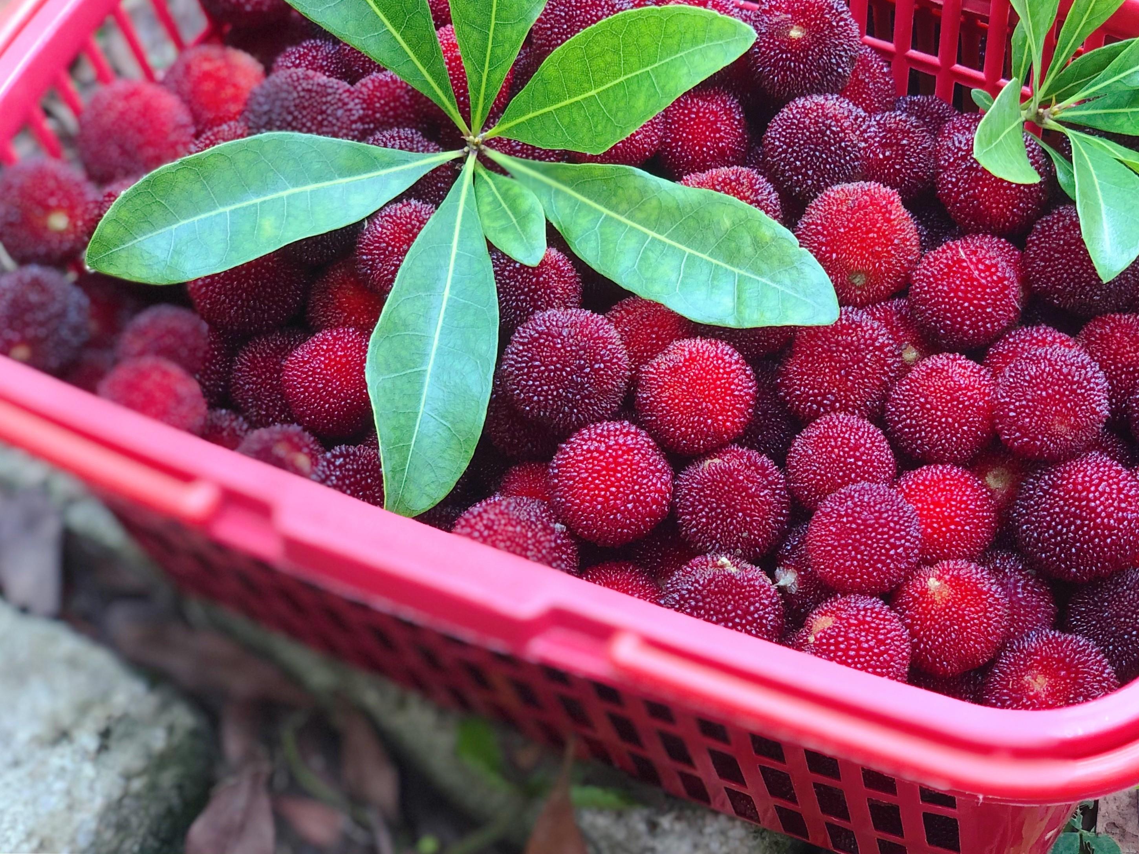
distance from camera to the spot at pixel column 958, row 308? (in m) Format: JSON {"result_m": 0.423}
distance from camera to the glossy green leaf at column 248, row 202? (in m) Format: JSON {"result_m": 0.393}
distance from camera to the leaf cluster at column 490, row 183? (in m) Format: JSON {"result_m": 0.412}
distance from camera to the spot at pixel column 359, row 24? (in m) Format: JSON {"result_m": 0.410}
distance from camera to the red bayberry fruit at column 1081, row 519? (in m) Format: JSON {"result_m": 0.393}
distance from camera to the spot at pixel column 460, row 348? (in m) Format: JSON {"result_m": 0.389}
